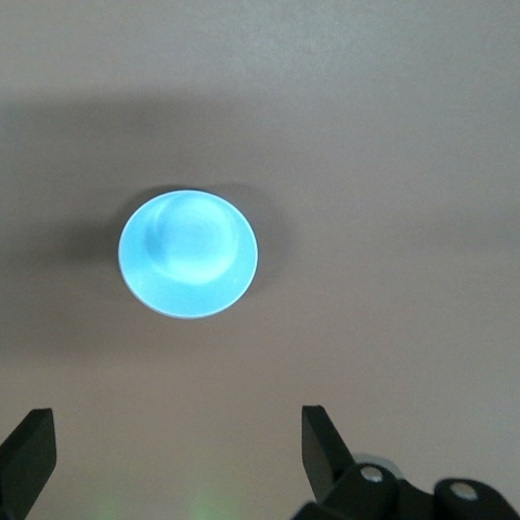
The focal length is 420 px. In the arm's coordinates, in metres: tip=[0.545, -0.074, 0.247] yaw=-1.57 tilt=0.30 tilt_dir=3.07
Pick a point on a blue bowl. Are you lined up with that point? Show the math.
Blue bowl: pixel (187, 244)
Where the gripper would land: (197, 220)
Error right in the image ≈ -0.009 m
Error up in the image ≈ -0.024 m
Image right, in the arm's axes = (cos(yaw), sin(yaw)) = (cos(-1.57), sin(-1.57)) = (0.001, -1.000)
Image up, in the arm's axes = (-sin(yaw), cos(yaw)) = (1.000, 0.001)
Move = error right · image right + error up · image up = -0.009 · (0.001, -1.000) + (-0.024) · (1.000, 0.001) = (-0.024, 0.009) m
Target = tip + move = (0.545, -0.074) + (-0.024, 0.009) = (0.521, -0.065) m
Distance to move = √((-0.024)² + 0.009²) = 0.026 m
Lined up (within 0.02 m)? 0.026 ≥ 0.02, so no
